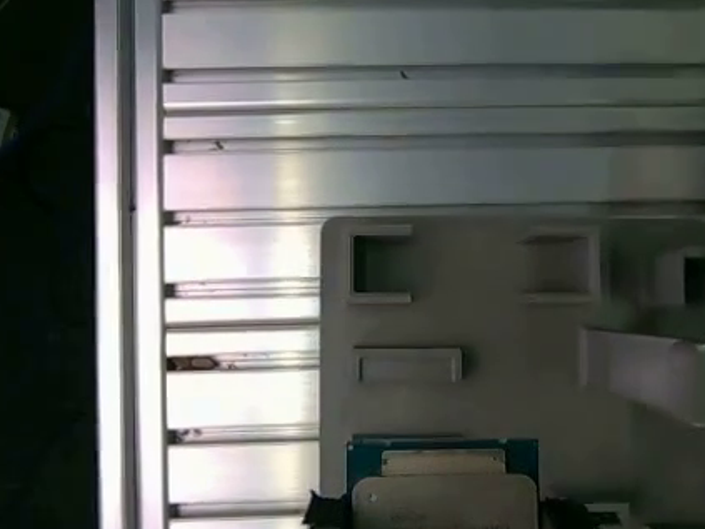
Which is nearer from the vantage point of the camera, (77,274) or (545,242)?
(545,242)

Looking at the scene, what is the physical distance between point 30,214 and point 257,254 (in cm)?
96.7

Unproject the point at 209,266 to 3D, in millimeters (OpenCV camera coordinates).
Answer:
(-78, 1, 369)

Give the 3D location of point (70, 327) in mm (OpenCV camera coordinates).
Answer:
(-486, 110, 1178)

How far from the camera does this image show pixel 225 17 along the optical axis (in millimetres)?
376

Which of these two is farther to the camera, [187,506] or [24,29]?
[24,29]

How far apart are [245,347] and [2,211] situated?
0.999m

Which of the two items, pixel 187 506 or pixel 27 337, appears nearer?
pixel 187 506

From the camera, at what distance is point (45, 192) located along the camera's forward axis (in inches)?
46.84

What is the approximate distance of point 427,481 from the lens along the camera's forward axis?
14.9 cm

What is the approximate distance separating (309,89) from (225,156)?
0.059m

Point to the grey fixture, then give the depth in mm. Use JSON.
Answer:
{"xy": [507, 316], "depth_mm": 354}

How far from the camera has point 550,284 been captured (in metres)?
0.354

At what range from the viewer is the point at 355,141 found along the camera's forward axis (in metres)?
0.371

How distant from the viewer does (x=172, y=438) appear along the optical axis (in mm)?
367

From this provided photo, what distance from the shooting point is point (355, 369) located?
34.4cm

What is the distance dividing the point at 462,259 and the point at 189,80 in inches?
7.18

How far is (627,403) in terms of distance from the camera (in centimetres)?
34.9
